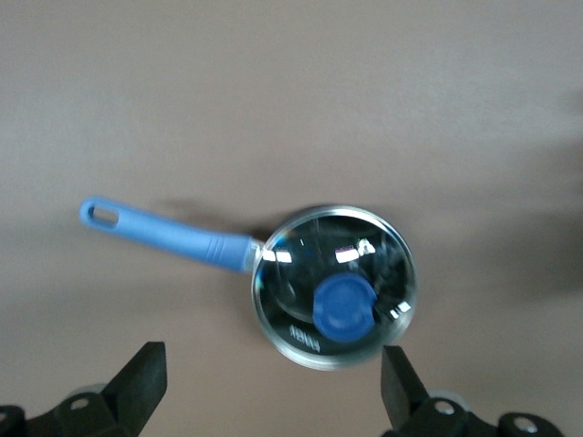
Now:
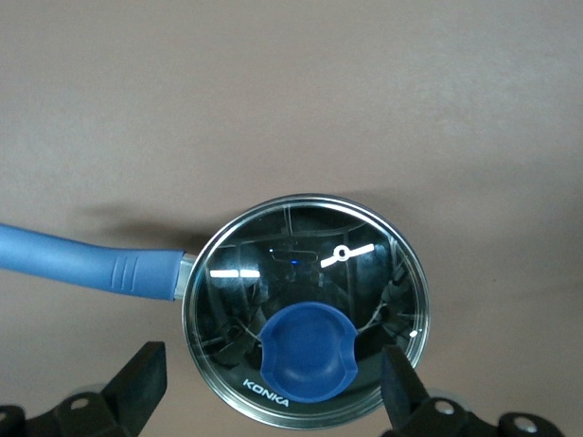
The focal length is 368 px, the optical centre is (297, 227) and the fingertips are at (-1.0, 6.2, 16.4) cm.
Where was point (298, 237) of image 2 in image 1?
[336, 234]
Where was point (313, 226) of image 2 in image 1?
[347, 228]
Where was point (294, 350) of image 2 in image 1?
[335, 305]
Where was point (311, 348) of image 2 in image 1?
[346, 304]
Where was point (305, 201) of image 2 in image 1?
[344, 211]
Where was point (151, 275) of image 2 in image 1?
[232, 253]
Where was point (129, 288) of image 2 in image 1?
[216, 261]
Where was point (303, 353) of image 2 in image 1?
[341, 308]
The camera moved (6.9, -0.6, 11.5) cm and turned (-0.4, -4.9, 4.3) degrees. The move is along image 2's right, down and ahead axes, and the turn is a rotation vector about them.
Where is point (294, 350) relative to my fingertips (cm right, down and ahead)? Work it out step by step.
In image 1: (335, 305)
Lens distortion: small
Corrected for the turn = (335, 305) rotated by (0.4, 4.9, -4.3) degrees = (373, 299)
Disparity in x = 373 − 294 = 79 px
Pixels from centre = 373 − 297 = 76 px
Depth = (focal length × move right − pixels from centre × move ahead) ÷ disparity = (368 × 6.9 − 76 × 11.5) ÷ 79 = (2539.2 − 874) ÷ 79 = 1665.2 ÷ 79 = 21.1 cm
Right of the camera = (x − centre x) × depth ÷ focal length = (294 − 297) × 21.1 ÷ 368 = -0.2 cm
Down from the camera = (y − centre y) × depth ÷ focal length = (350 − 227) × 21.1 ÷ 368 = 7.1 cm
Offset = (right, down, depth) − fingertips = (-0.2, 7.1, 21.1) − (-1.0, 6.2, 16.4) = (0.8, 0.9, 4.7) cm
If I closed now, would that point be between the fingertips? no
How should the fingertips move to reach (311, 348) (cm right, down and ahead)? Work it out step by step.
In image 1: (346, 304)
Lens distortion: small
Corrected for the turn = (346, 304) rotated by (0.4, 4.9, -4.3) degrees = (384, 297)
Disparity in x = 384 − 311 = 73 px
Pixels from centre = 384 − 297 = 87 px
Depth = (focal length × move right − pixels from centre × move ahead) ÷ disparity = (368 × 6.9 − 87 × 11.5) ÷ 73 = (2539.2 − 1000.5) ÷ 73 = 1538.7 ÷ 73 = 21.1 cm
Right of the camera = (x − centre x) × depth ÷ focal length = (311 − 297) × 21.1 ÷ 368 = 0.8 cm
Down from the camera = (y − centre y) × depth ÷ focal length = (348 − 227) × 21.1 ÷ 368 = 6.9 cm
Offset = (right, down, depth) − fingertips = (0.8, 6.9, 21.1) − (-1.0, 6.2, 16.4) = (1.8, 0.7, 4.7) cm
If I closed now, would that point be between the fingertips? no
